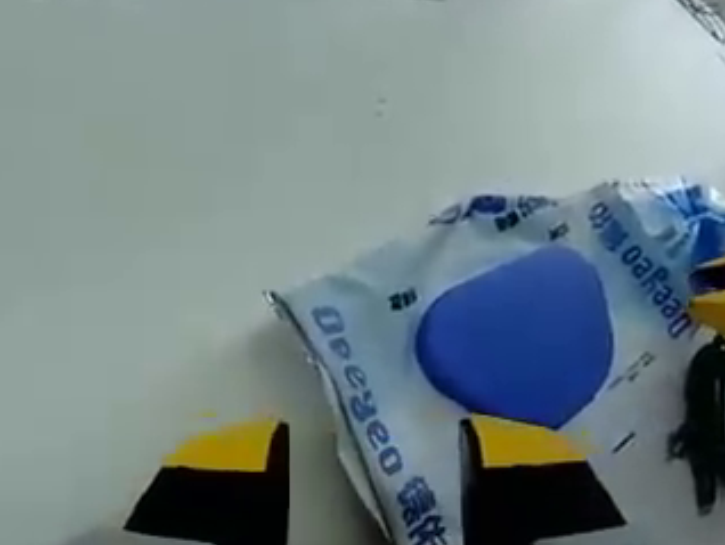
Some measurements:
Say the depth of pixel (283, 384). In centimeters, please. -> approx. 15.5 cm
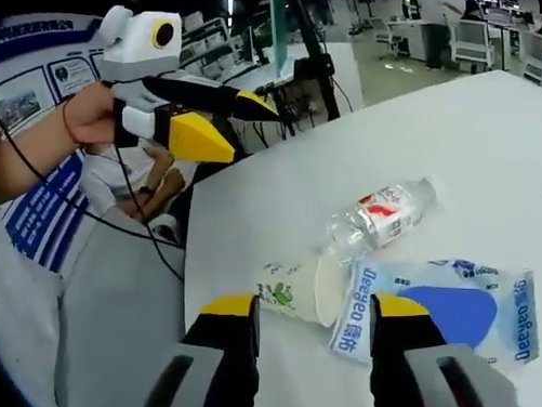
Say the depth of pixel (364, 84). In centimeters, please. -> approx. 260.2 cm
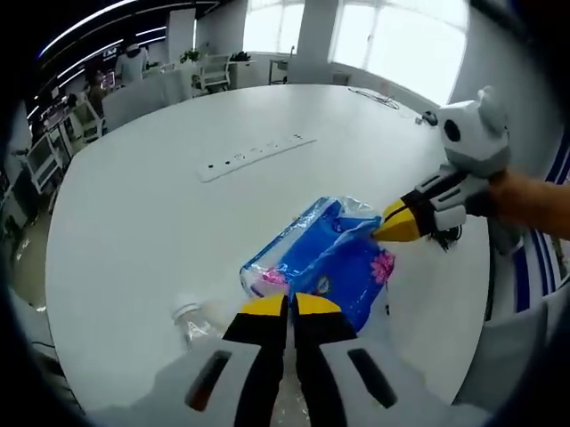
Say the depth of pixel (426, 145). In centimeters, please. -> approx. 63.3 cm
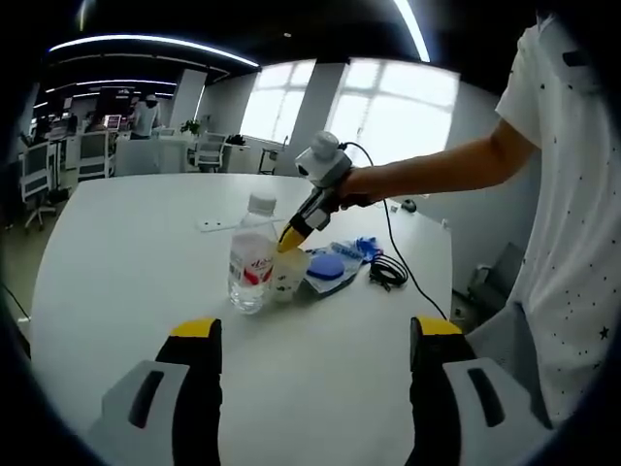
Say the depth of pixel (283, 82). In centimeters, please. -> approx. 321.5 cm
